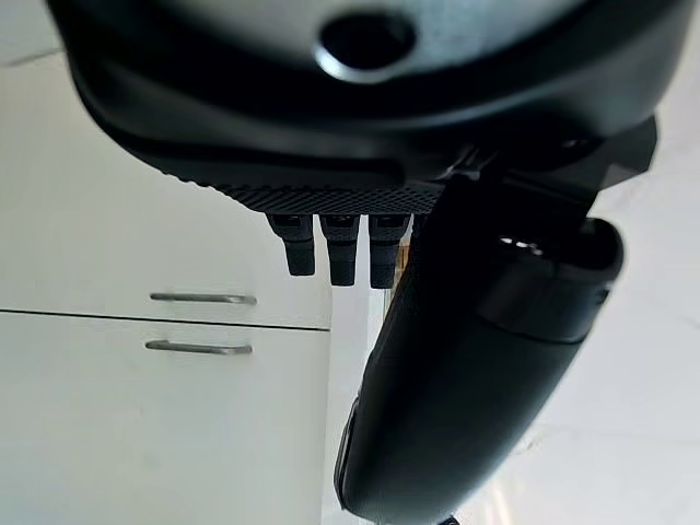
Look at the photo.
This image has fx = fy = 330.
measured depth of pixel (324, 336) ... 409 mm
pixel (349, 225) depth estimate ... 146 mm
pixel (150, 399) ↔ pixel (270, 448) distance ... 194 mm
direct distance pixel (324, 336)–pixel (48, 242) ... 479 mm
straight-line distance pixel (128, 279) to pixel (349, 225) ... 476 mm
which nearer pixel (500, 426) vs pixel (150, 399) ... pixel (500, 426)
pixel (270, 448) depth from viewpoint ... 419 mm
